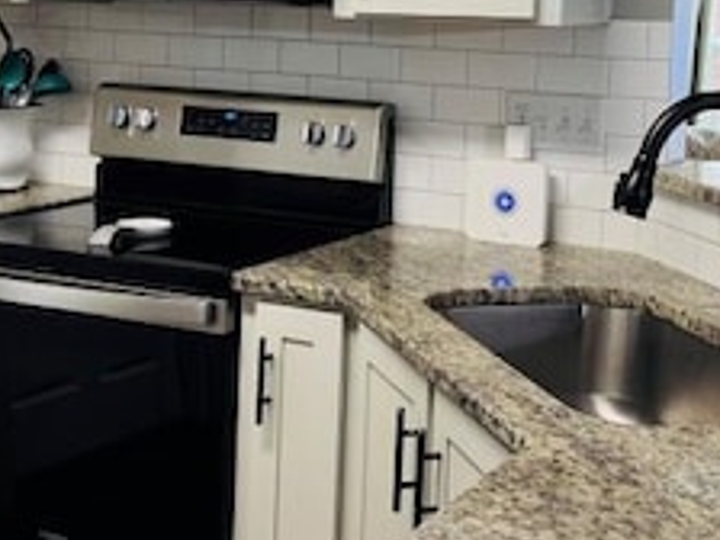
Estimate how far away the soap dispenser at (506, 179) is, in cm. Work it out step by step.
Edge pixels: (508, 125), (508, 245)
Physical span ≈ 24.3 cm
Span in pixels = 245 - 125 = 120 px
Focal length ≈ 1340 px
Depth = focal length * physical span / span in pixels = 1340 * 24.3 / 120 = 271.4 cm
